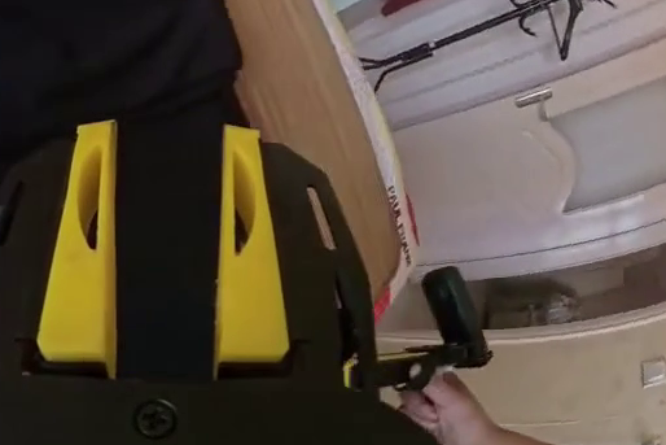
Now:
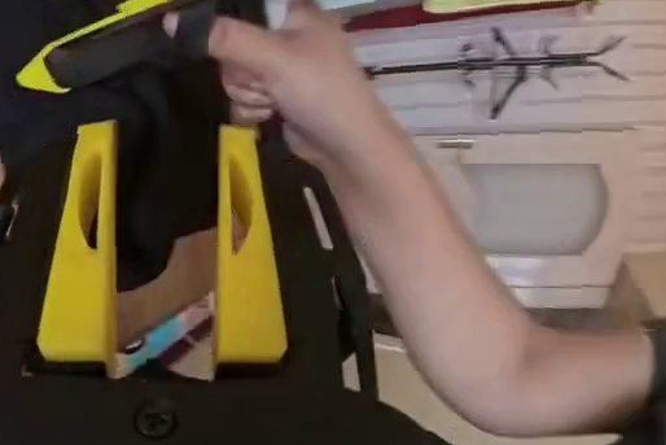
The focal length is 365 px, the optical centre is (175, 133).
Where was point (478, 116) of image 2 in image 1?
[549, 61]
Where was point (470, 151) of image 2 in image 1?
[551, 100]
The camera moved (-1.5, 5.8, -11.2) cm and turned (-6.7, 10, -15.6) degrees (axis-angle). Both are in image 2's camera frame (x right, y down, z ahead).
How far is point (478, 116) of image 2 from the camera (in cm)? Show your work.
In image 1: (549, 61)
Lens distortion: too large to triangulate
Estimated depth ≈ 162.0 cm
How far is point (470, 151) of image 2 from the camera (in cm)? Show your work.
In image 1: (551, 100)
Lens distortion: too large to triangulate
Estimated depth ≈ 169.5 cm
